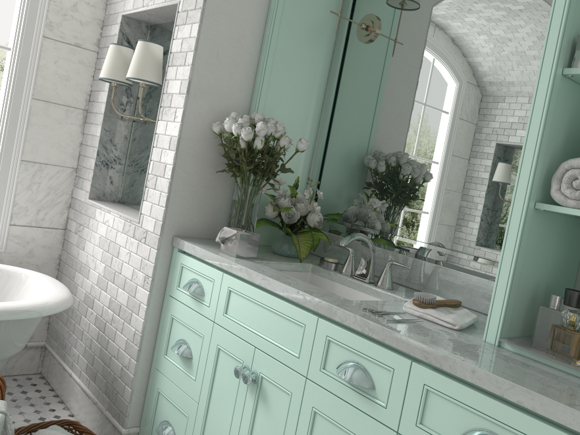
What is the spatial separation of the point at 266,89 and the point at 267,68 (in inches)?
4.0

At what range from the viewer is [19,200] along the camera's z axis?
3.47 m

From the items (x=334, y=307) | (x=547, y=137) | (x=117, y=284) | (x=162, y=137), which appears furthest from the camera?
(x=117, y=284)

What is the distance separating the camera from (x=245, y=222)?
2670mm

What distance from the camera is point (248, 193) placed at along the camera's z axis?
2657mm

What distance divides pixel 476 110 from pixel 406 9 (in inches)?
27.1

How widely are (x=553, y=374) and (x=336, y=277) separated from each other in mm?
1164

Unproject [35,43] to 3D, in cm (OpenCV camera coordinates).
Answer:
(-147, -101, 335)

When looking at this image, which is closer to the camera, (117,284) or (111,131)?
(117,284)

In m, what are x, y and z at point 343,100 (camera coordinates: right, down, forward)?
(0.28, -0.61, 3.02)

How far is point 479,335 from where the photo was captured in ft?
6.16

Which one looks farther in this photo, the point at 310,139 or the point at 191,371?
the point at 310,139

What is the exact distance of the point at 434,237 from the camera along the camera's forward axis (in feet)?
8.23

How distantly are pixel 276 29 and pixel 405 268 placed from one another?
51.8 inches

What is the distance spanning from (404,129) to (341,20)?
0.79 meters

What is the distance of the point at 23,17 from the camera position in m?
3.29

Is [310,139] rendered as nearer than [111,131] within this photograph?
Yes

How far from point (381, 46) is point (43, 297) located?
201cm

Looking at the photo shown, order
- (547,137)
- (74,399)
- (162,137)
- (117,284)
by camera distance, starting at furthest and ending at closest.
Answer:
(74,399) → (117,284) → (162,137) → (547,137)

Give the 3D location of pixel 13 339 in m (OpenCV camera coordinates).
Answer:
(-1.23, 0.54, 2.65)

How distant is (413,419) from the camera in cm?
165

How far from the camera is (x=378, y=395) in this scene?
69.2 inches

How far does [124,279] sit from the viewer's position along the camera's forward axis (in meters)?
2.97
